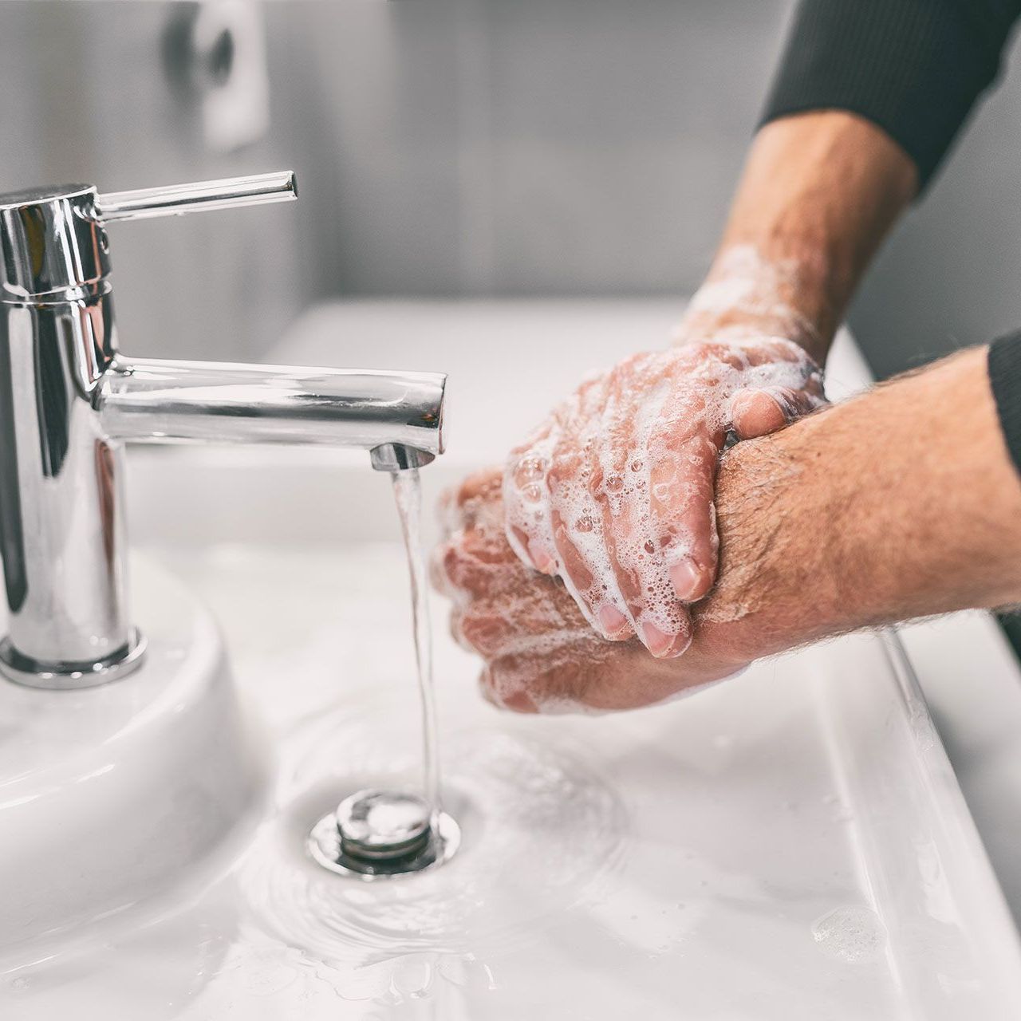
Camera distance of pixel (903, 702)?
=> The depth is 61.4cm.
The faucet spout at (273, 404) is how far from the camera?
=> Roughly 54.0cm from the viewpoint.
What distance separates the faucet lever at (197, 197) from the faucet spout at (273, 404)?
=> 6.4cm
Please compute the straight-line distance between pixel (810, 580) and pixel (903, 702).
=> Around 10.7cm.
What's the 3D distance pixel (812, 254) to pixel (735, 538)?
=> Estimated: 23.6cm.
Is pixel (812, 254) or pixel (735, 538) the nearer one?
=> I'd say pixel (735, 538).
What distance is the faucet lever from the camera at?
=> The camera is 53.1cm from the faucet lever.
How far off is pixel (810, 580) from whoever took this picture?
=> It's 52.8cm away.
